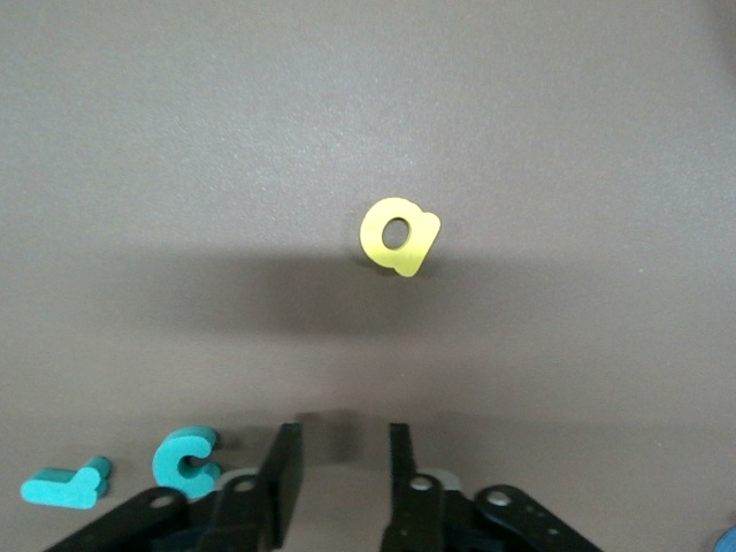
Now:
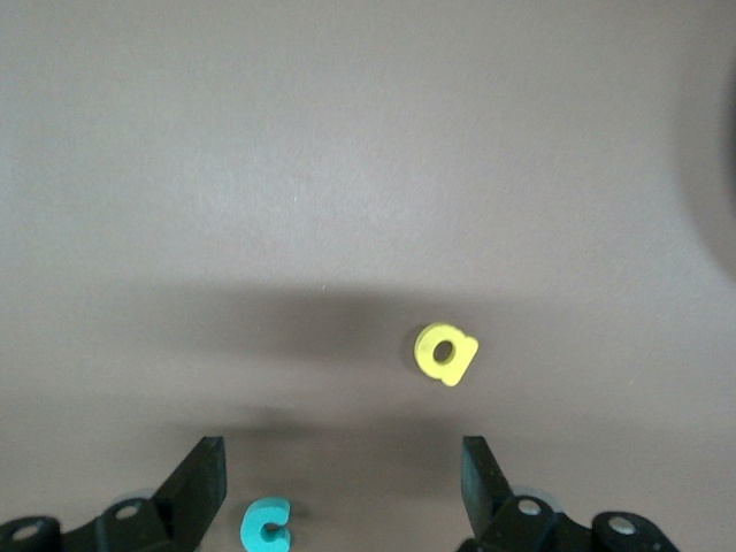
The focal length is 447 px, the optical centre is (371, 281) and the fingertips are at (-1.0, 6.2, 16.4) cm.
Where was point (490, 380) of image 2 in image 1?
[458, 269]
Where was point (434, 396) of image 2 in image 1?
[388, 291]
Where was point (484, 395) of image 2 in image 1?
[452, 289]
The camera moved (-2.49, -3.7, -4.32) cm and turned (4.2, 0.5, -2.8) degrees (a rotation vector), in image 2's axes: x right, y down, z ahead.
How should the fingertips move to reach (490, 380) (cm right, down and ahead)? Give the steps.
In image 1: (458, 269)
Lens distortion: small
Corrected for the turn = (458, 269) rotated by (-4.2, -0.5, 2.8) degrees = (454, 306)
Parallax in y = 306 - 380 = -74 px
Pixels from centre = 306 - 281 = 25 px
Depth = (focal length · move down - pixels from centre · move ahead) / parallax = (447 · (-3.7) - 25 · (-4.32)) / (-74) = (-1653.9 - (-108)) / (-74) = -1545.9 / (-74) = 20.9 cm
Right of the camera = (x - centre x) · depth / focal length = (490 - 371) · 20.9 / 447 = 5.6 cm
Down from the camera = (y - centre y) · depth / focal length = (380 - 281) · 20.9 / 447 = 4.6 cm
Offset = (right, down, depth) - fingertips = (5.6, 4.6, 20.9) - (-1.0, 6.2, 16.4) = (6.6, -1.6, 4.5) cm
Between the fingers? no
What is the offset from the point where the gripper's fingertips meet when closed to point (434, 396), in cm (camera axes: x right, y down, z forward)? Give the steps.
In image 1: (388, 291)
Lens distortion: small
Corrected for the turn = (388, 291) rotated by (-4.2, -0.5, 2.8) degrees = (383, 325)
Parallax in y = 325 - 396 = -71 px
Pixels from centre = 325 - 281 = 44 px
Depth = (focal length · move down - pixels from centre · move ahead) / parallax = (447 · (-3.7) - 44 · (-4.32)) / (-71) = (-1653.9 - (-190.08)) / (-71) = -1463.82 / (-71) = 20.6 cm
Right of the camera = (x - centre x) · depth / focal length = (434 - 371) · 20.6 / 447 = 2.9 cm
Down from the camera = (y - centre y) · depth / focal length = (396 - 281) · 20.6 / 447 = 5.3 cm
Offset = (right, down, depth) - fingertips = (2.9, 5.3, 20.6) - (-1.0, 6.2, 16.4) = (3.9, -0.9, 4.2) cm
Between the fingers? no
